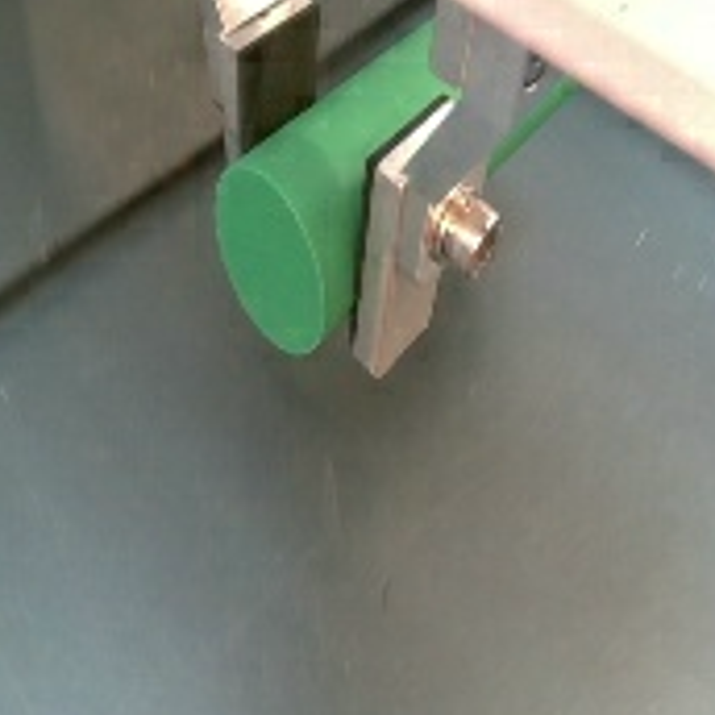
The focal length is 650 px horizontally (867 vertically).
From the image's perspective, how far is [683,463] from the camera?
0.174 metres

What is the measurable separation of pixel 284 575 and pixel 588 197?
142 millimetres

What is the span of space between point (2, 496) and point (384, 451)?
94mm

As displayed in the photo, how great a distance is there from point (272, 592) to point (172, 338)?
0.062 m

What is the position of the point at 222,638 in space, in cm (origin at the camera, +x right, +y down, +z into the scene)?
(-2.9, 4.6, 13.6)

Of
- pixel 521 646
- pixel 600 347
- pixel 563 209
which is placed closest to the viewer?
pixel 521 646

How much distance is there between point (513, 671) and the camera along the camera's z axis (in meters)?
0.141

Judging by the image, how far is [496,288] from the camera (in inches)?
7.79

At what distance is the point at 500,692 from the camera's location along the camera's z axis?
13.9 centimetres

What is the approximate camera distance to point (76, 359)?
168 mm

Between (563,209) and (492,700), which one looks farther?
(563,209)

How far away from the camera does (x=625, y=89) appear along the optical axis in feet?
0.228

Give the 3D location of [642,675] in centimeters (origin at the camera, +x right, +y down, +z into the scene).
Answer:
(6.1, 5.2, 14.5)

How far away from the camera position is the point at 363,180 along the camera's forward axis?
13.7 centimetres

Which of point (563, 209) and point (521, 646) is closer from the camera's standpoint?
point (521, 646)

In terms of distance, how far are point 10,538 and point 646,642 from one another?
14.5 cm

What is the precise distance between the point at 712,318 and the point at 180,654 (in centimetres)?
16.5

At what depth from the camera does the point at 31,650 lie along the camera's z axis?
5.09 inches

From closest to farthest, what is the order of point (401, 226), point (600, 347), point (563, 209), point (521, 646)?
point (401, 226), point (521, 646), point (600, 347), point (563, 209)

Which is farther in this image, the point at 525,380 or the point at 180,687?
the point at 525,380

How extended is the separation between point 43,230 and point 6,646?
0.086 metres

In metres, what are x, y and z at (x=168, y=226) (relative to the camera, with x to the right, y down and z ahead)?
(-0.058, -0.030, 0.196)

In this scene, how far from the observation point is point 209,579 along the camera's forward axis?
0.467ft
